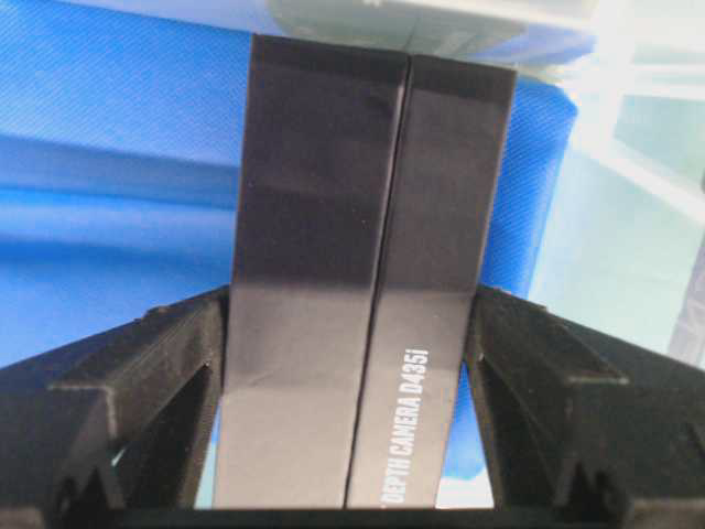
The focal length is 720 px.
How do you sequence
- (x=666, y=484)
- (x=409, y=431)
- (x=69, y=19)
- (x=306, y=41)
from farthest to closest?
(x=69, y=19), (x=409, y=431), (x=306, y=41), (x=666, y=484)

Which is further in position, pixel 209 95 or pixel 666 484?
pixel 209 95

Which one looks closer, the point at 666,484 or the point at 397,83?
the point at 666,484

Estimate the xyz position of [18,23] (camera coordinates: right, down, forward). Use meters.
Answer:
(-0.104, -0.079, 0.226)

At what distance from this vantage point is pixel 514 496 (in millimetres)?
118

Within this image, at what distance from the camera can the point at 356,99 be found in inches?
5.31

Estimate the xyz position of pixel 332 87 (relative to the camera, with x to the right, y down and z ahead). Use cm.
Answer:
(-0.3, -3.5, 13.5)

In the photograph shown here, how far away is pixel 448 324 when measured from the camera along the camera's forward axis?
0.485 ft

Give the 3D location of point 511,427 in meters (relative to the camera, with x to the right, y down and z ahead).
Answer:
(0.028, 0.027, 0.125)

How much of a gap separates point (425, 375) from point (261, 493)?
0.155ft

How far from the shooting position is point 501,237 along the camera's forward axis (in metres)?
0.24

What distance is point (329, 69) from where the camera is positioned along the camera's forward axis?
0.438 ft

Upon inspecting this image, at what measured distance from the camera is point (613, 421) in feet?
0.27

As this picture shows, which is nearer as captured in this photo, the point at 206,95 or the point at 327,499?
the point at 327,499

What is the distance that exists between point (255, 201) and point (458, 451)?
156mm

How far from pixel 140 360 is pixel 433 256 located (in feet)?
0.21

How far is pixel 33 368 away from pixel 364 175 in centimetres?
6.9

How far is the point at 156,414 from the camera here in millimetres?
117

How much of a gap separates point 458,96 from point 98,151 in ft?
0.48

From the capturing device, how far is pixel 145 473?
12.0cm

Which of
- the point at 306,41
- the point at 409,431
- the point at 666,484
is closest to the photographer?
the point at 666,484

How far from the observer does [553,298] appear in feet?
0.78

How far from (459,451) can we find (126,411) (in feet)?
0.61
